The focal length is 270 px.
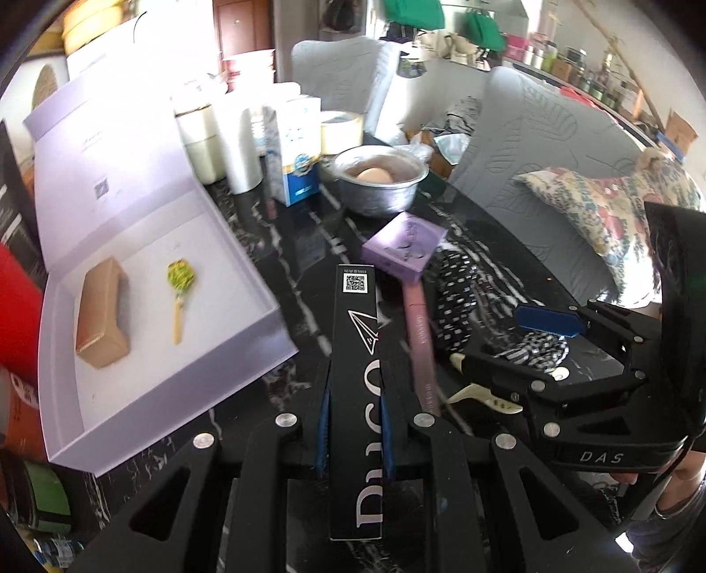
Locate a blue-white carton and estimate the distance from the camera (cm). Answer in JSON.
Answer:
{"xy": [300, 168], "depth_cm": 26.7}

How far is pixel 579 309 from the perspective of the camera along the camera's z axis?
0.145m

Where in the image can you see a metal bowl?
(380,181)

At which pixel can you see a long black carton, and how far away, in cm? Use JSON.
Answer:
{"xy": [356, 353], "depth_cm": 10.5}

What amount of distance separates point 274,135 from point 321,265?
142 millimetres

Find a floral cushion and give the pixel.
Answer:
(609,221)

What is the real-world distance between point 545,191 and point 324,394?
0.395 m

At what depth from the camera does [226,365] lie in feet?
0.479

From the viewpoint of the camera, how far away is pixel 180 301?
0.201 metres

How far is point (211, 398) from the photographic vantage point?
6.25 inches

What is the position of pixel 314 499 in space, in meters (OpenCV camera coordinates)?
(-0.023, 0.126, 0.134)

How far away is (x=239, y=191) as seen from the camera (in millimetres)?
312

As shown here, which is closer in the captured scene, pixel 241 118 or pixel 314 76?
pixel 241 118

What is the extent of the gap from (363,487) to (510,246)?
29.7cm

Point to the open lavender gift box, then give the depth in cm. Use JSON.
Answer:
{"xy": [177, 397], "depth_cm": 13.1}

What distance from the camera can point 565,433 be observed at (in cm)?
7.0

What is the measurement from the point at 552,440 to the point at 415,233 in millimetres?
205

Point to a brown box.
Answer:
(104, 313)

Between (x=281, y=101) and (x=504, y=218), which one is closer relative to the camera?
(x=281, y=101)

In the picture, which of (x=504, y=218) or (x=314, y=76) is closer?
(x=504, y=218)

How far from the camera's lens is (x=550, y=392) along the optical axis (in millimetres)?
92

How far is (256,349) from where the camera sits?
157 mm

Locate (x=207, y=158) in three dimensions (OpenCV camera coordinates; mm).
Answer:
(-191, -186, 287)
